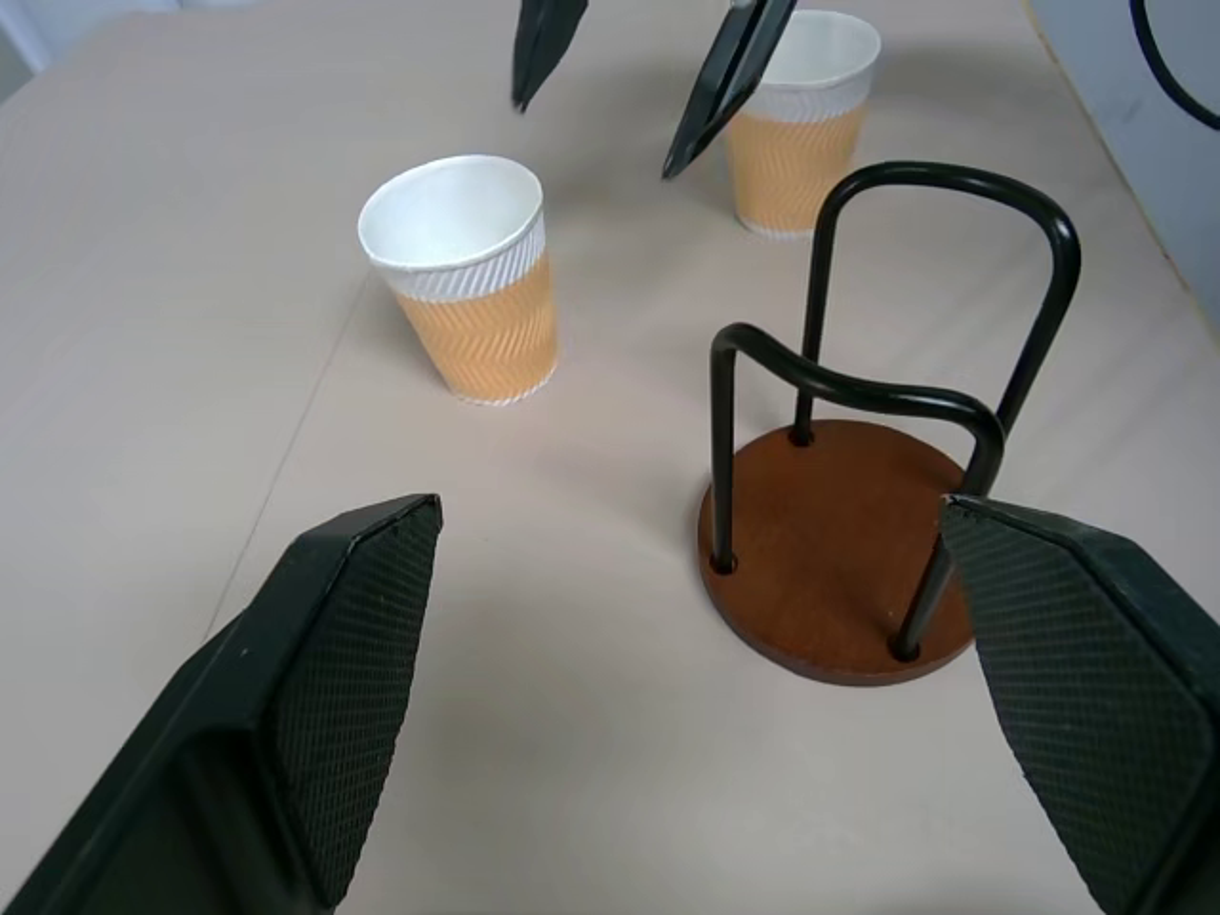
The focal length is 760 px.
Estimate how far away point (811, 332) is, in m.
0.240
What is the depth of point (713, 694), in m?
0.247
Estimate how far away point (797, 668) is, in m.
0.243
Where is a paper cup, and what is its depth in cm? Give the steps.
Location: (450, 229)
Edges: (444, 160), (471, 401)
Span in pixels = √((471 − 444)² + (401 − 160)²) = 243 px
Real span ≈ 10.1 cm
Distance = focal length × real span / span in pixels = 760 × 10.1 / 243 = 31.6 cm
